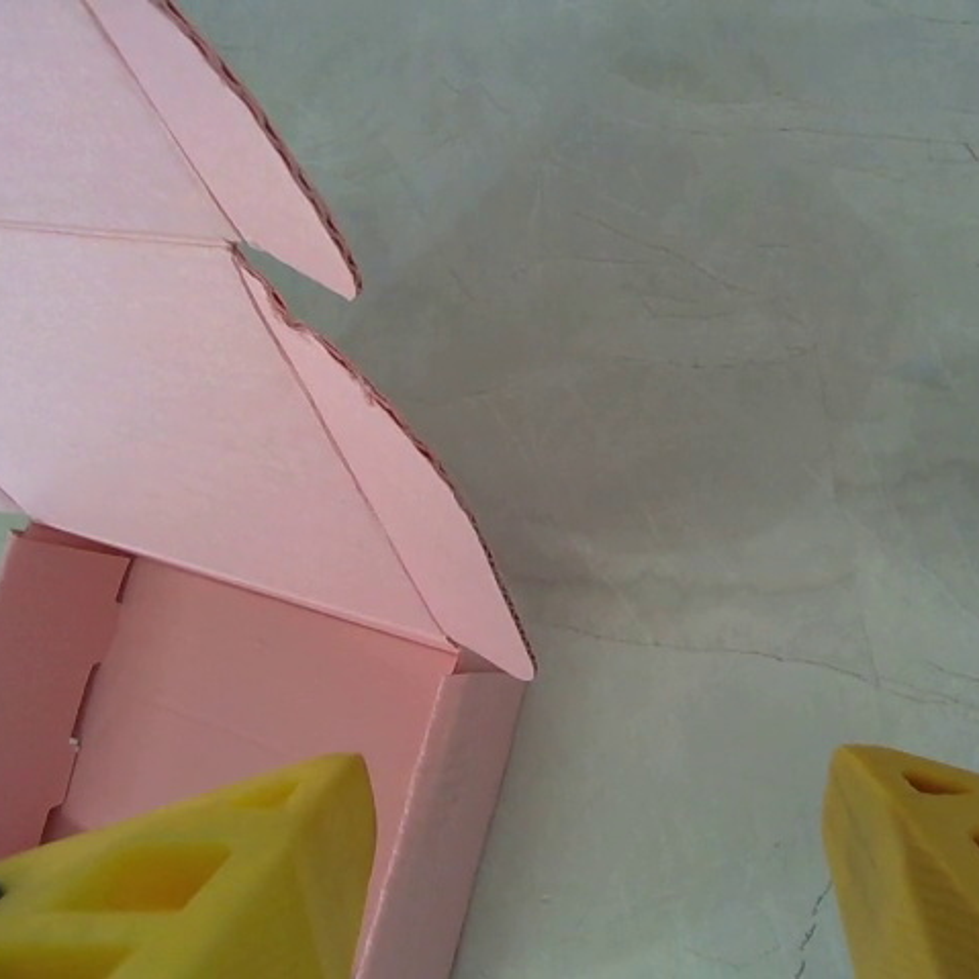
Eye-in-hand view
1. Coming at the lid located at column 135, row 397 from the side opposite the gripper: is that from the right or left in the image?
left
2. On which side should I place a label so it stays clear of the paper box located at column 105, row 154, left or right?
right
